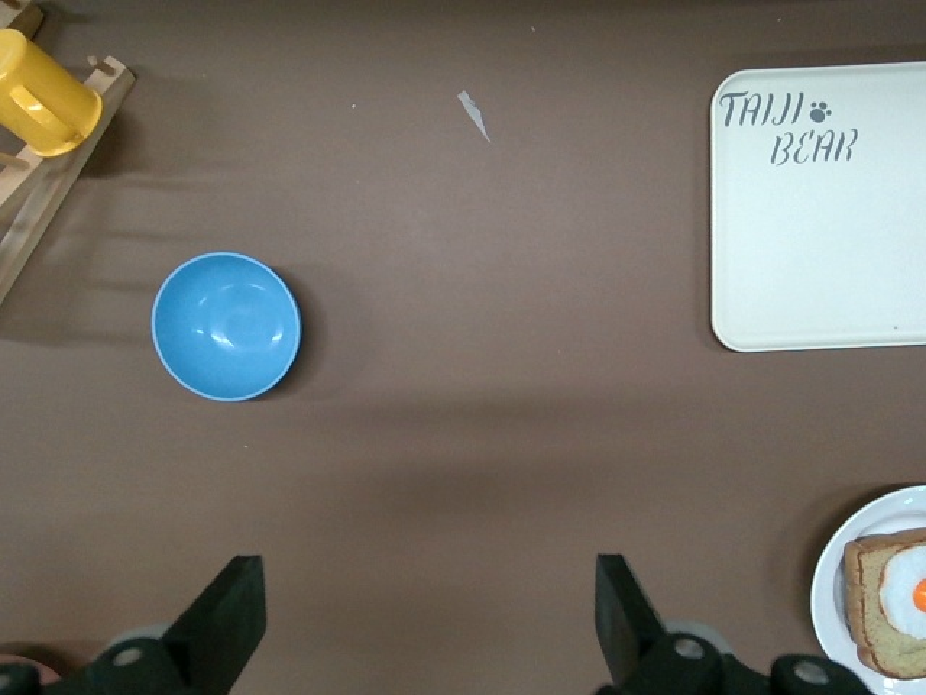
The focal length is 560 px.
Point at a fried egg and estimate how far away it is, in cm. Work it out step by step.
Location: (902, 592)
Opposite edges: (902, 550), (902, 632)
Size in pixels = 632 − 550 = 82 px
Actual size ≈ 7.9 cm
Depth = focal length × actual size / size in pixels = 560 × 7.9 / 82 = 54.0 cm
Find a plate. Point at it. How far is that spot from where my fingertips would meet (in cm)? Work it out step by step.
Where the fingertips would meet: pixel (432, 565), depth ≈ 16.4 cm
Plate: pixel (818, 148), depth ≈ 53.2 cm
Ahead = object depth − fingertip depth = 53.2 − 16.4 = 36.8 cm
Right of the fingertips ≈ 34.6 cm
Down from the fingertips ≈ -25.9 cm
Straight-line distance = √(ahead² + right² + down²) = √(36.8² + 34.6² + (-25.9)²) = 56.8 cm
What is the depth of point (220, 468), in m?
0.57
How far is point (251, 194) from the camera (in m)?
0.54
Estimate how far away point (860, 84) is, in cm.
52.6
